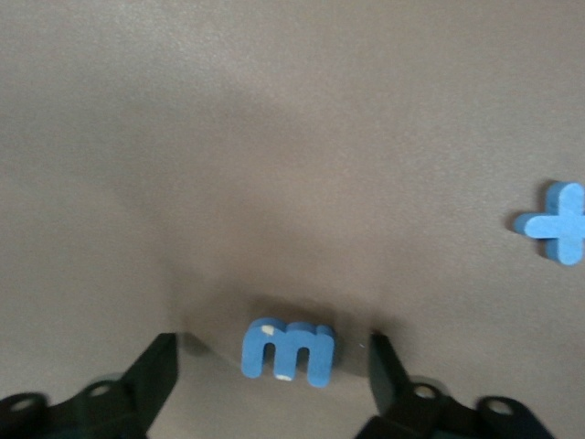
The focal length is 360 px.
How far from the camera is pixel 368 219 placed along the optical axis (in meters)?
0.137

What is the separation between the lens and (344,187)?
13.6 cm

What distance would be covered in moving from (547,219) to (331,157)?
8.0 centimetres

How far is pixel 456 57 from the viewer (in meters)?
0.125

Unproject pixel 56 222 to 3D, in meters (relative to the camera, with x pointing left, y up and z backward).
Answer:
(0.100, 0.000, -0.147)

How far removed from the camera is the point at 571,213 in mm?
124

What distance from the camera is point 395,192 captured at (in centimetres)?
13.5

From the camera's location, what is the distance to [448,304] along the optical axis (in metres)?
0.141

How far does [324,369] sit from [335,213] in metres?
0.063

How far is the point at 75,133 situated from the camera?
0.140 meters

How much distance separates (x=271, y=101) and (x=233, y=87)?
0.015m

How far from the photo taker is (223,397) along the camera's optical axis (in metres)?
0.157

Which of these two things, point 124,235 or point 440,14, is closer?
point 440,14

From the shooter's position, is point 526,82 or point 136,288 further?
point 136,288

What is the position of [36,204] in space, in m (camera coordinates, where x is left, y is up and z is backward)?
(0.108, 0.008, -0.147)

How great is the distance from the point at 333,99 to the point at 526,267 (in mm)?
98

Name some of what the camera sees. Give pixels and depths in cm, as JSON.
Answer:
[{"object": "brown table", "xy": [275, 137], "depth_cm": 13.4}]
